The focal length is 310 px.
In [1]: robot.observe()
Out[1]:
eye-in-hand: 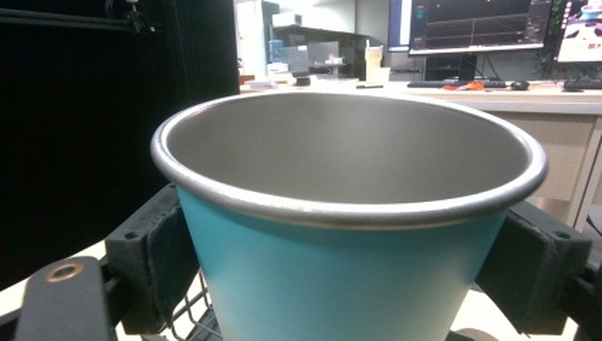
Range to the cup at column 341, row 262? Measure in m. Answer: 0.05
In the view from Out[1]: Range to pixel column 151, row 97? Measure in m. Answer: 1.27
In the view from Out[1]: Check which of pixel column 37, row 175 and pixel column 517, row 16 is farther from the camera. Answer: pixel column 517, row 16
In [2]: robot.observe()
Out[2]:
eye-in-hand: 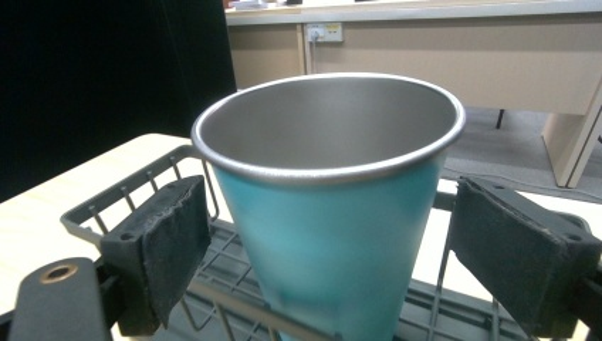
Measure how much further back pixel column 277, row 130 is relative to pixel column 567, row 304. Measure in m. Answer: 0.08
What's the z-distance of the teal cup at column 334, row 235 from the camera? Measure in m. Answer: 0.08
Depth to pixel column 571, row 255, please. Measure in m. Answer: 0.06
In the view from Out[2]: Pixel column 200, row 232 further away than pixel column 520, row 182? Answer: No
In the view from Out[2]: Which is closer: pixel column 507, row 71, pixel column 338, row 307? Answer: pixel column 338, row 307
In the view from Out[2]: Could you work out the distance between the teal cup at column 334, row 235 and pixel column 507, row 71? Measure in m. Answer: 1.50
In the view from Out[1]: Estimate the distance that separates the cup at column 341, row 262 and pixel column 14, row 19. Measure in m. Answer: 1.27
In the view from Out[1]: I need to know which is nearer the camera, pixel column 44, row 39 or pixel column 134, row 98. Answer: pixel column 44, row 39
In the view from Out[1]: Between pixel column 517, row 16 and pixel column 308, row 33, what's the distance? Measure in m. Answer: 2.86
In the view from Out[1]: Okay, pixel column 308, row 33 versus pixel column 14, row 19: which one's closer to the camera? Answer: pixel column 14, row 19
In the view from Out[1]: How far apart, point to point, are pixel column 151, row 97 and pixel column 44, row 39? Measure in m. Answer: 0.38
